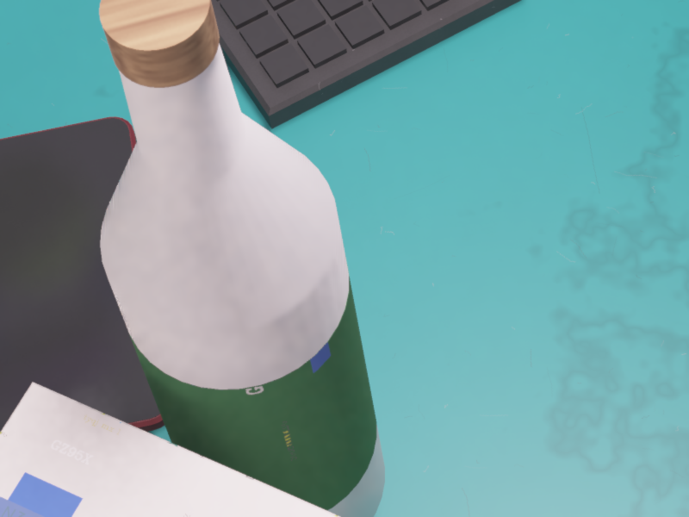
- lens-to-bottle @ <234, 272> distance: 609 mm.
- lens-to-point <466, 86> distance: 889 mm.
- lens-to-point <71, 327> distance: 836 mm.
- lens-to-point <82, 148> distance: 882 mm.
